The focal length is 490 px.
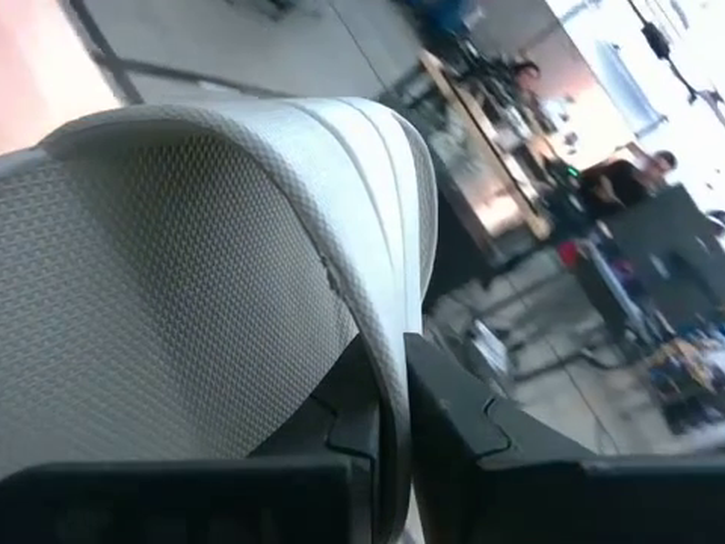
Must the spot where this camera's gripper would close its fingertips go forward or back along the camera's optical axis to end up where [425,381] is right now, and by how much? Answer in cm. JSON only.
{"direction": "back", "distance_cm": 2.8}

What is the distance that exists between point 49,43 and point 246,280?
18.06 inches

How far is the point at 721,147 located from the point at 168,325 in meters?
4.701

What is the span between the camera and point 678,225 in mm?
2759

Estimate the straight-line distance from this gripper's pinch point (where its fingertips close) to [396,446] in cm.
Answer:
3.4

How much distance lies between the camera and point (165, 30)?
2.450 metres

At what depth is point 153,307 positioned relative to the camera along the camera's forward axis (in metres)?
0.117

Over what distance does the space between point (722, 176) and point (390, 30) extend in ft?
10.087

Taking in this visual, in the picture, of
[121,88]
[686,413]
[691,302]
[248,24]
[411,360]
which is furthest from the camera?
[686,413]

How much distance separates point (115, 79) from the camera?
198.9 centimetres

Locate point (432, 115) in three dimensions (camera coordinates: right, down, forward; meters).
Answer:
(0.431, -0.963, 3.029)

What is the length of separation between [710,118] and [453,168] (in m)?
2.234

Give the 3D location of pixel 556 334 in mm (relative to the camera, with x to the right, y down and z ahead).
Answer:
(1302, 421, 3325)

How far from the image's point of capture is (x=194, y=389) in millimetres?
125

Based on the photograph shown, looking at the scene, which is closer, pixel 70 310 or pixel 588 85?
pixel 70 310

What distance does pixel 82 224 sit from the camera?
0.105m

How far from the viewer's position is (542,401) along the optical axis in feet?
11.924

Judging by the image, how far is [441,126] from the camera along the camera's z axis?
3.032m

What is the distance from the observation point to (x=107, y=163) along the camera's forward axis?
10.4 centimetres

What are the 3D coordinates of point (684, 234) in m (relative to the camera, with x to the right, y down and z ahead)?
(1.795, -0.206, 2.752)

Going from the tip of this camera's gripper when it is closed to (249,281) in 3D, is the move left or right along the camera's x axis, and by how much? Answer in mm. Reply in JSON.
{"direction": "left", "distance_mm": 38}

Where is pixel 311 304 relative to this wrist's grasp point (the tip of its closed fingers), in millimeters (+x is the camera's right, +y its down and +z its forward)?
(-23, -9, 31)

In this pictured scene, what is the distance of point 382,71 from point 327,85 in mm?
1101

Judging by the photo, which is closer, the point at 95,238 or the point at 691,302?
the point at 95,238

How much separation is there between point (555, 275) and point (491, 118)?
1.101 m

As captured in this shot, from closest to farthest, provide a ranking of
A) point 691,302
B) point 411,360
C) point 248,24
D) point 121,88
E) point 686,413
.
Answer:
point 411,360, point 121,88, point 691,302, point 248,24, point 686,413
